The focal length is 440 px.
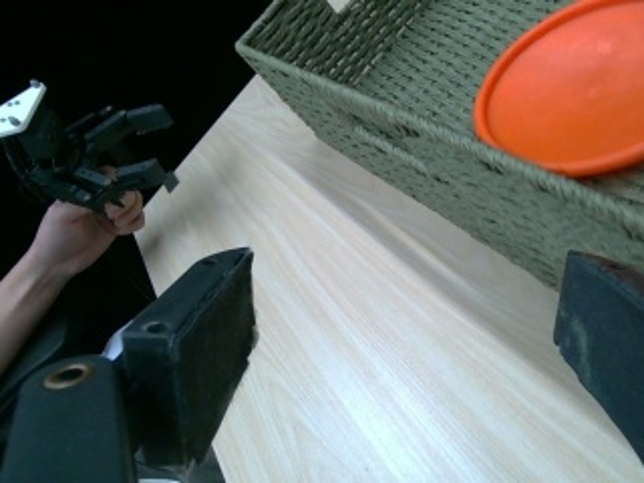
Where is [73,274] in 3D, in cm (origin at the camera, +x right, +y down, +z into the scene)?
(-28.8, 3.9, 53.5)

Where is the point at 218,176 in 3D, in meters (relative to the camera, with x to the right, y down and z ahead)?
(-0.127, -0.081, 0.555)

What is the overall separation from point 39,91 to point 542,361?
18.77 inches

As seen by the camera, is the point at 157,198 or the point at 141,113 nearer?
the point at 141,113

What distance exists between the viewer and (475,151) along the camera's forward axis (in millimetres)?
163

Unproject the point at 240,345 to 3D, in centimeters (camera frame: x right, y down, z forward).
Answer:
(-1.6, 2.1, 9.1)

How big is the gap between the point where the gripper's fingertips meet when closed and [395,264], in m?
0.209

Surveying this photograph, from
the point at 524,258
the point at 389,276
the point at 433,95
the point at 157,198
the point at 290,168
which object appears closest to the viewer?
the point at 524,258

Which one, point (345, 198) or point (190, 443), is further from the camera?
point (345, 198)

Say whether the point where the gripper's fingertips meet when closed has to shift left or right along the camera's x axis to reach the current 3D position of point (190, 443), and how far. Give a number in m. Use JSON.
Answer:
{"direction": "left", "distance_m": 0.040}

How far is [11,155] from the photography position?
42.9cm

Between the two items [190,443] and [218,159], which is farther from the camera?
[218,159]

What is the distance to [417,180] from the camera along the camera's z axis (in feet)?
0.887

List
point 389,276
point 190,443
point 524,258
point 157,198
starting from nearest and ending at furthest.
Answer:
1. point 190,443
2. point 524,258
3. point 389,276
4. point 157,198

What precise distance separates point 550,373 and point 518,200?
106mm

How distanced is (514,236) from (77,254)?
1.581ft

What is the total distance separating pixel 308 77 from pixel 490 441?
0.769 ft

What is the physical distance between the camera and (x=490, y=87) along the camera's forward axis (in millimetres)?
305

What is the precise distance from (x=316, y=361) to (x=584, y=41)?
28.9 cm

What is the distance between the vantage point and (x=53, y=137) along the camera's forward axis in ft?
1.436

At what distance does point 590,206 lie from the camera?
5.00 inches

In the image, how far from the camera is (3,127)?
1.317 ft

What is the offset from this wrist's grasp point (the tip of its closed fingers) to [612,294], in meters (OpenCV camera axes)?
(0.034, 0.001, -0.035)

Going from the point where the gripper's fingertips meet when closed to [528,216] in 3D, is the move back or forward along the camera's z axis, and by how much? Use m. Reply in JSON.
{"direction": "forward", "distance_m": 0.063}

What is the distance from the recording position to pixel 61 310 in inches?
21.49

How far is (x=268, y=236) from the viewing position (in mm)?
431

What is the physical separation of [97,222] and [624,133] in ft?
1.682
